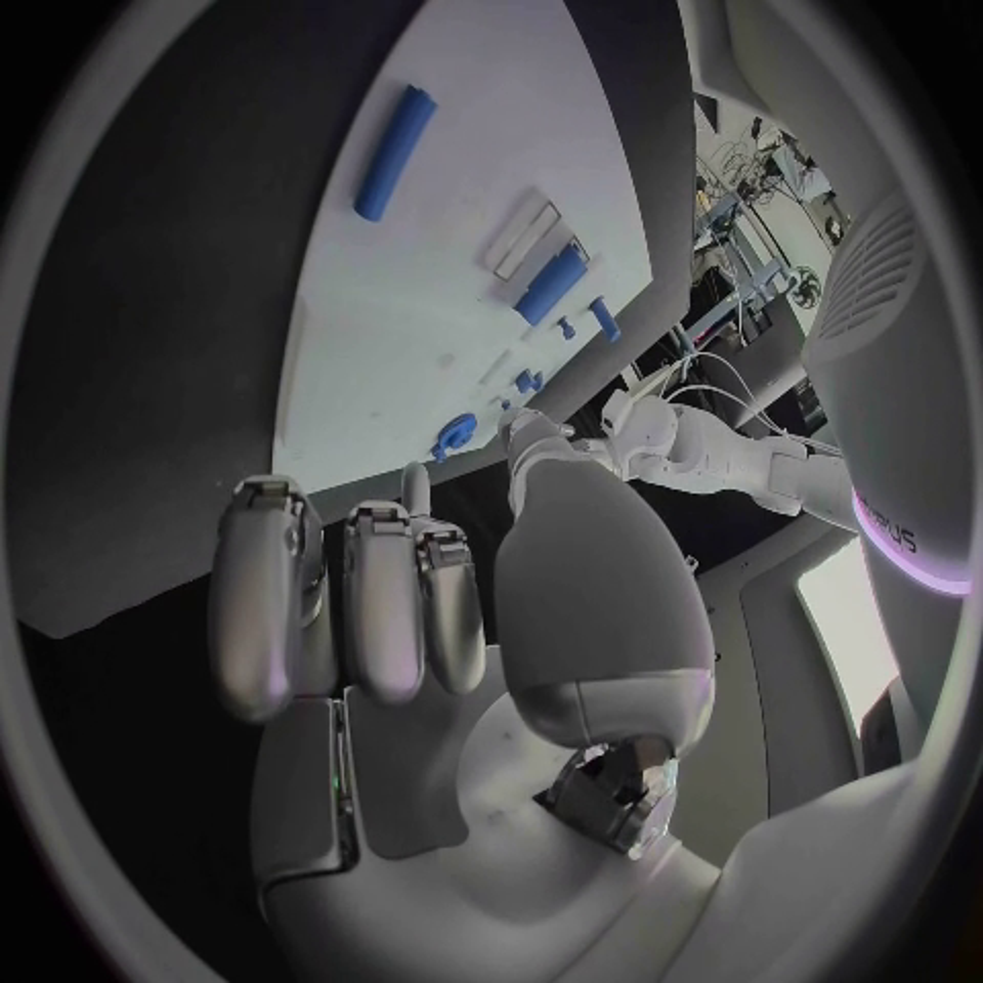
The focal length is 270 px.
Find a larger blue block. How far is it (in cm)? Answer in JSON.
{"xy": [549, 285], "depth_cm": 18.3}
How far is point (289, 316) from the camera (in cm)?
12.3
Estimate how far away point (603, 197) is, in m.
0.155
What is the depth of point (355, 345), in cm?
16.0
